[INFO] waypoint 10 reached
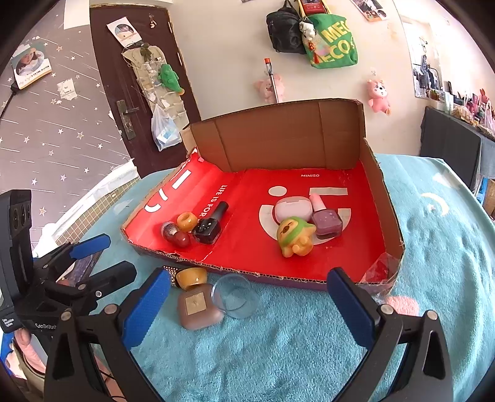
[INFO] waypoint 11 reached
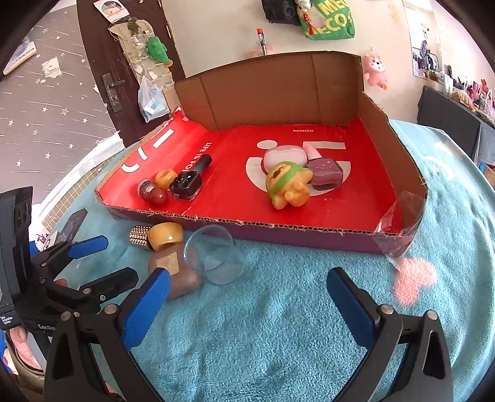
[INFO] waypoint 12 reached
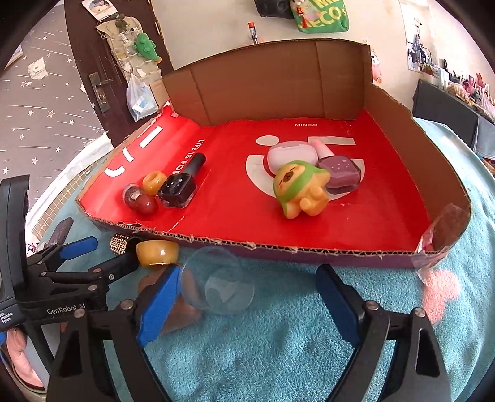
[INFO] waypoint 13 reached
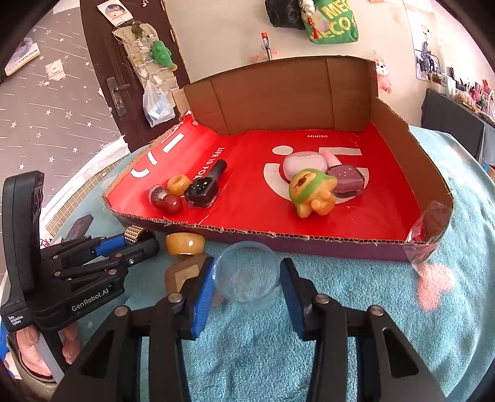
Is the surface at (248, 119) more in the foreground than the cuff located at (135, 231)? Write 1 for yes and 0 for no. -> 0
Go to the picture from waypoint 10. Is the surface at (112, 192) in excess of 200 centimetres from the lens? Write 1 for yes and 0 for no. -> 0
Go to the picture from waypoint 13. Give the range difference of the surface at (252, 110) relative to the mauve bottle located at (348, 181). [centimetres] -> 15.0 centimetres
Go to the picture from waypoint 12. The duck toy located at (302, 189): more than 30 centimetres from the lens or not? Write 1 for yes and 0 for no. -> 0
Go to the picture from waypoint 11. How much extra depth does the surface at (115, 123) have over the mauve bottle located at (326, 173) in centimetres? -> 59.3 centimetres
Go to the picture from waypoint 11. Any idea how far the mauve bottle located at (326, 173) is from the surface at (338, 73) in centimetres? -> 19.8 centimetres
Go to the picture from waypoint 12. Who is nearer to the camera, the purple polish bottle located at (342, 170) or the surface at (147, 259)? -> The surface at (147, 259)
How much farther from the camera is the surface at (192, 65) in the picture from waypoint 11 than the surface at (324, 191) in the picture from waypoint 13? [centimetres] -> 96.9 centimetres
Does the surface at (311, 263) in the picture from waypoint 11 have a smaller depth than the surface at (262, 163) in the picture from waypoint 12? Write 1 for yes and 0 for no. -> 1
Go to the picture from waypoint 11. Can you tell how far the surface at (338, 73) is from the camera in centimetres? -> 21.3 centimetres
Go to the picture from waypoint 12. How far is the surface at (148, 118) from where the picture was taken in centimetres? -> 99.5 centimetres
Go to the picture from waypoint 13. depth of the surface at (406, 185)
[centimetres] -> 13.5 centimetres
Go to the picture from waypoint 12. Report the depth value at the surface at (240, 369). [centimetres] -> 8.7 centimetres
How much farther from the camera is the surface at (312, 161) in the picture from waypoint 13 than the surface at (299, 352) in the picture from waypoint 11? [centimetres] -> 10.1 centimetres
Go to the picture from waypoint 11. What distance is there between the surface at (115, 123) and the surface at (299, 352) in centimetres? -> 117.9 centimetres
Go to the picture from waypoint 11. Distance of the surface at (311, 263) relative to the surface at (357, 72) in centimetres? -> 28.9 centimetres
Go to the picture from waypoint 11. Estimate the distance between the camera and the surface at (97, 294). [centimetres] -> 9.5 centimetres
